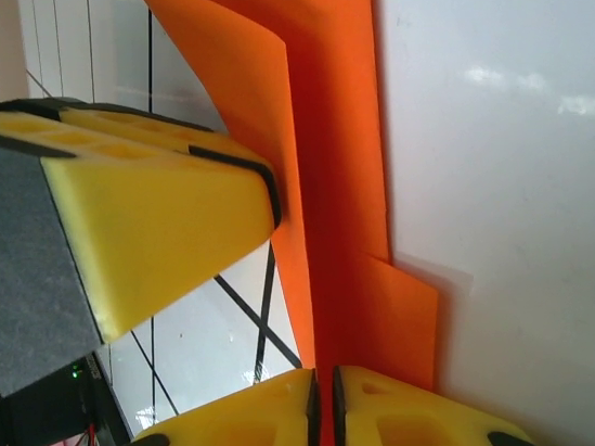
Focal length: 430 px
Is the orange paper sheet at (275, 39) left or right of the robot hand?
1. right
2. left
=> 2.
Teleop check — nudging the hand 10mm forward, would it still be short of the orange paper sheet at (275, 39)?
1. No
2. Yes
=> 2.
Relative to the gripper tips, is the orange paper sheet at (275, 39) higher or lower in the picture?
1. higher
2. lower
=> 1.
